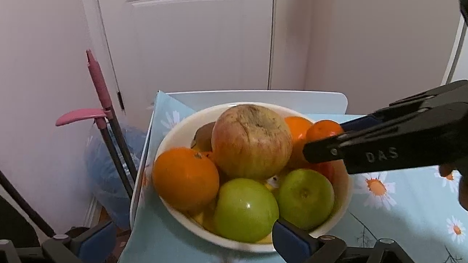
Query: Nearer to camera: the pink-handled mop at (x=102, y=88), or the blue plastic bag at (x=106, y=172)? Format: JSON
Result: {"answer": "pink-handled mop"}
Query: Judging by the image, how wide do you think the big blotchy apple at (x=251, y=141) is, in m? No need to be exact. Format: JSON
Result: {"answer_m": 0.07}
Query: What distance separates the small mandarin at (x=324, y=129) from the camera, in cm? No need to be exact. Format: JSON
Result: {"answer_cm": 21}
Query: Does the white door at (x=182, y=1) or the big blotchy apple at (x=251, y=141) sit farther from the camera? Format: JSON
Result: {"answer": "white door"}
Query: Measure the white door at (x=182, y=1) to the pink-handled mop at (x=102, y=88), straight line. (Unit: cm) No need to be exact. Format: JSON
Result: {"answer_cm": 78}
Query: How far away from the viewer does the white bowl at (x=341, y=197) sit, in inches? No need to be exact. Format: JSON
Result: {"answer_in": 9}
